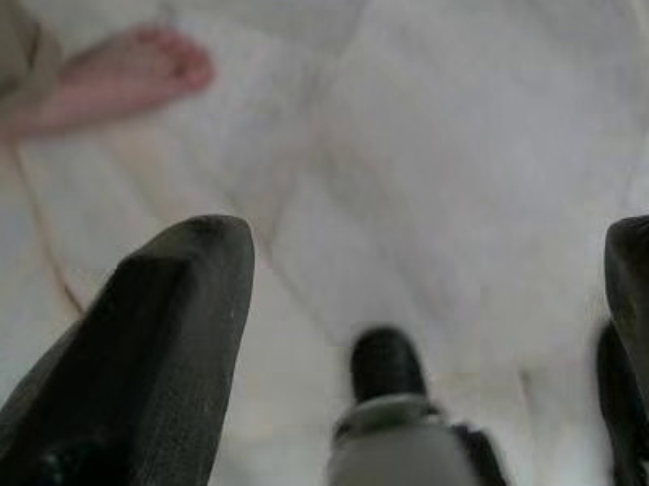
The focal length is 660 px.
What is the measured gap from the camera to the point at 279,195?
2.258ft

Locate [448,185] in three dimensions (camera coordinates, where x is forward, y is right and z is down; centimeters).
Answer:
(67.0, 12.8, -5.9)

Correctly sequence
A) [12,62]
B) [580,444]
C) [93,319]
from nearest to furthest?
[93,319]
[12,62]
[580,444]

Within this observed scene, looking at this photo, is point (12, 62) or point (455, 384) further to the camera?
point (455, 384)

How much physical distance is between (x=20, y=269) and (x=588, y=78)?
62.2 cm

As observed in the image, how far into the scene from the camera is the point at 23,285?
2.347ft

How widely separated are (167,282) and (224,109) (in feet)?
2.122

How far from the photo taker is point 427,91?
67.7 centimetres

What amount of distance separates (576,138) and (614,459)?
0.318 metres

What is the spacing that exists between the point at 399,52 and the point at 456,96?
2.99 inches

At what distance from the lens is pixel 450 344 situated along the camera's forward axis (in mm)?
663

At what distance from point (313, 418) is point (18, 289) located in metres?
0.332

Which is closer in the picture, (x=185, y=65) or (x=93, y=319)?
(x=93, y=319)

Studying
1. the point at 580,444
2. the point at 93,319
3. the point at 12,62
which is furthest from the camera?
the point at 580,444

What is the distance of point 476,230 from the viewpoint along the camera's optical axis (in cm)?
66.5

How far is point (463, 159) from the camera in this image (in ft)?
2.197

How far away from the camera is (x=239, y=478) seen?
2.236 ft

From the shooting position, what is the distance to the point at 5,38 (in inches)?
21.00

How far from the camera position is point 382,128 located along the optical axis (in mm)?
680

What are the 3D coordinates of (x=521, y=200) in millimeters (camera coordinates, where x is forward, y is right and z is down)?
(662, 202, -44)

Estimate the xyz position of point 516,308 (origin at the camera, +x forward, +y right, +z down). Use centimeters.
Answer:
(65.8, 19.3, 6.6)

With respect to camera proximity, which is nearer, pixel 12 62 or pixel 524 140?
pixel 12 62

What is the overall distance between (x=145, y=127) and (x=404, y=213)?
286 millimetres
